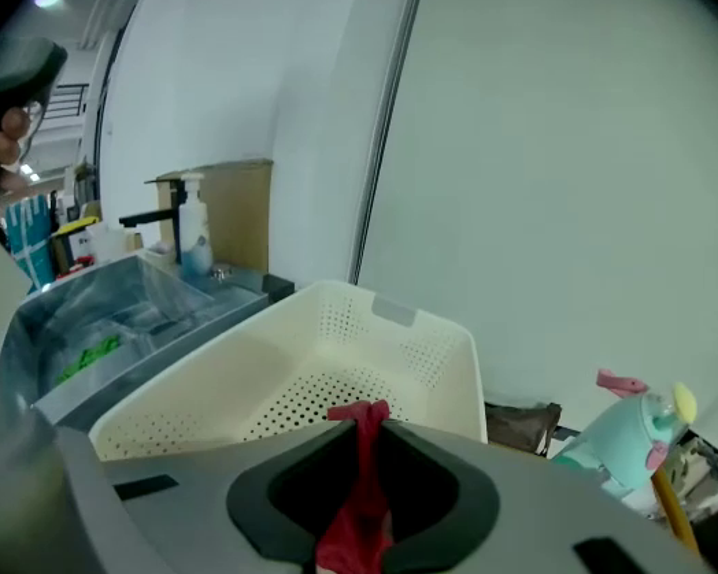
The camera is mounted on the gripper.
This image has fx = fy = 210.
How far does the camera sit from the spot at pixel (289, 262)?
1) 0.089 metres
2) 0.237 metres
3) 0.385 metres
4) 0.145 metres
3)
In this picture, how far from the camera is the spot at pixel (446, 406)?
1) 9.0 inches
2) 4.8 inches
1)
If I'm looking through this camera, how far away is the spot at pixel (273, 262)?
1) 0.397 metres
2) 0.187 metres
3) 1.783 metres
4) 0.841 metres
1)
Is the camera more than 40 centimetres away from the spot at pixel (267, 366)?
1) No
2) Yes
1)
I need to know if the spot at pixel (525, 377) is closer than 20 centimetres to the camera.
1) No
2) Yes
1)
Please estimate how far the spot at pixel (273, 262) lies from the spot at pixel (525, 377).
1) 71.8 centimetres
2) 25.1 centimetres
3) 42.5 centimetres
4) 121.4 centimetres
1)
